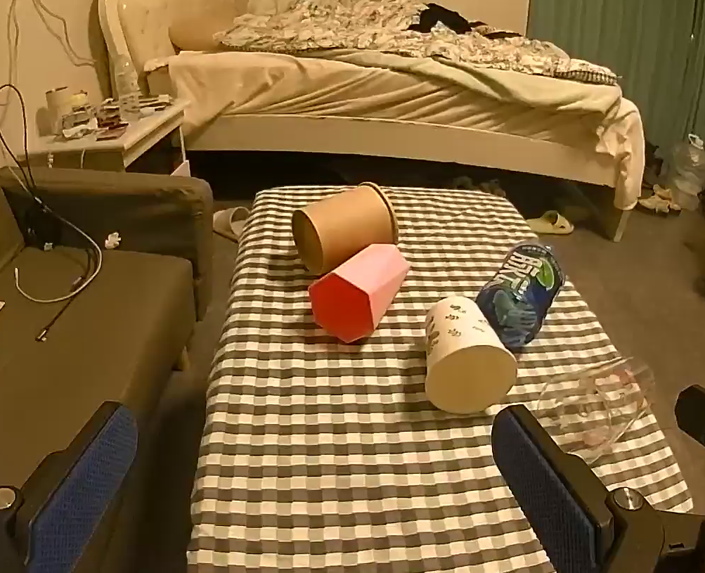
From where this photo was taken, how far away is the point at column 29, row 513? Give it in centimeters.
5
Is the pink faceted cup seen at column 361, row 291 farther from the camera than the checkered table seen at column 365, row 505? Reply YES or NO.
YES
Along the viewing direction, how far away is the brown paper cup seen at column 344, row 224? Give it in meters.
0.43
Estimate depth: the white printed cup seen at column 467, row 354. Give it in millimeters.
302
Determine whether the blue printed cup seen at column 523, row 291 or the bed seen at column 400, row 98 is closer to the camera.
blue printed cup
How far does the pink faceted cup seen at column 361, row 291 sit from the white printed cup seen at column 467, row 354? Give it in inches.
4
